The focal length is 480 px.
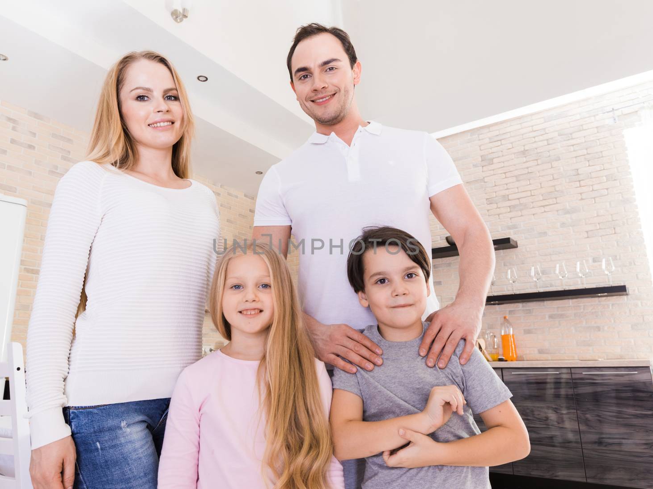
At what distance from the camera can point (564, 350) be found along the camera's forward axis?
427 cm

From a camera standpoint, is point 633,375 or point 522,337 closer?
point 633,375

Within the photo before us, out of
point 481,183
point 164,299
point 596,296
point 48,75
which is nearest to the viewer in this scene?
point 164,299

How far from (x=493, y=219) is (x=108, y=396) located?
172 inches

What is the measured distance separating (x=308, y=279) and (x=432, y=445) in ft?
1.89

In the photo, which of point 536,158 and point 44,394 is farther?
point 536,158

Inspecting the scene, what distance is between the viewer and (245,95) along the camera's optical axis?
12.6 ft

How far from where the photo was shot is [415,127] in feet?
13.6

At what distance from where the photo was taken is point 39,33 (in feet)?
9.07

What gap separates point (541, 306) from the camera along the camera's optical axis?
4433 mm

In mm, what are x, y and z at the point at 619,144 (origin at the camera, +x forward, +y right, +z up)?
(4340, 2589, 885)

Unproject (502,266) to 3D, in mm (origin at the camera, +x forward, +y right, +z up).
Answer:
(4681, 1690, -210)

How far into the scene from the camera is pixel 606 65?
325cm

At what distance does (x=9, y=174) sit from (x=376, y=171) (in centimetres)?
318

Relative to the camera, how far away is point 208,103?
156 inches

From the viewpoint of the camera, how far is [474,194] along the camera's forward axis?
4977 millimetres

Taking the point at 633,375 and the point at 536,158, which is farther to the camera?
the point at 536,158

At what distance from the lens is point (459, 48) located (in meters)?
3.54

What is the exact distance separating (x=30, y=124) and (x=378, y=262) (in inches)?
137

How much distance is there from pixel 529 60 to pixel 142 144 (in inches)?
117

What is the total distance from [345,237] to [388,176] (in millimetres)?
226

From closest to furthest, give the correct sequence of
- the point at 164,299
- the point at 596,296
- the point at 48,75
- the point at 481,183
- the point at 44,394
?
the point at 44,394 → the point at 164,299 → the point at 48,75 → the point at 596,296 → the point at 481,183

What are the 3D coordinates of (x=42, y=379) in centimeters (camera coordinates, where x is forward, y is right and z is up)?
(100, -60, -28)
